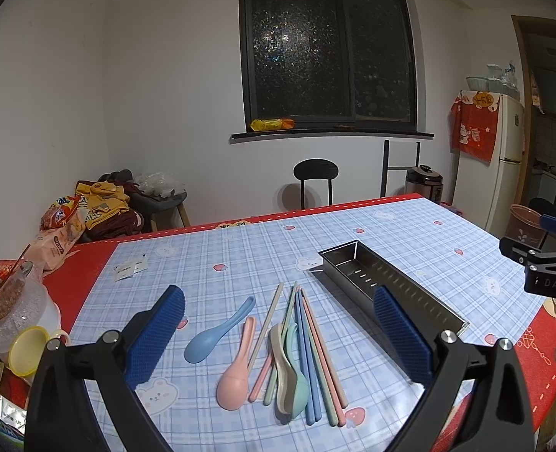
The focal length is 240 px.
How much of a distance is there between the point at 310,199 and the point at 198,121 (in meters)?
0.830

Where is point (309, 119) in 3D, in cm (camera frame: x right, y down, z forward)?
(19.9, -68.2, 140.6)

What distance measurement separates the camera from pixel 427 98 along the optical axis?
1406mm

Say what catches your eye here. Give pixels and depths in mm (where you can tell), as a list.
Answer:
- cream spoon (278, 360): 266 mm
- yellow cup (31, 350)

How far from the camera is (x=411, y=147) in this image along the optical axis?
1.539 m

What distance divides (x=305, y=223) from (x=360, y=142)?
1.071 m

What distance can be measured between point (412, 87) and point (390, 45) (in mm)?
395

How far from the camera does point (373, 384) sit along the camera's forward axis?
0.746 ft

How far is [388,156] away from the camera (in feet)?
5.003

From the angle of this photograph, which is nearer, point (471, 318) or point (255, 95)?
point (471, 318)

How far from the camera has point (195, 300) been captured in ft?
1.281

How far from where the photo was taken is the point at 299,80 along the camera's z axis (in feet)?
4.250

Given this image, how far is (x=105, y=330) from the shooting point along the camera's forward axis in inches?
11.95

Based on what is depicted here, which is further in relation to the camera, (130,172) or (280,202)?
(280,202)

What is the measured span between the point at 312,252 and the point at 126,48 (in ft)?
4.821

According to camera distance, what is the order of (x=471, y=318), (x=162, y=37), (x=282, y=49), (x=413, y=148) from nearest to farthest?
(x=471, y=318), (x=162, y=37), (x=282, y=49), (x=413, y=148)

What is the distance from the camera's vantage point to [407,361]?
0.067 m

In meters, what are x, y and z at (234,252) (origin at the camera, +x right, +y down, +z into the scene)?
(-0.099, 0.060, 0.530)
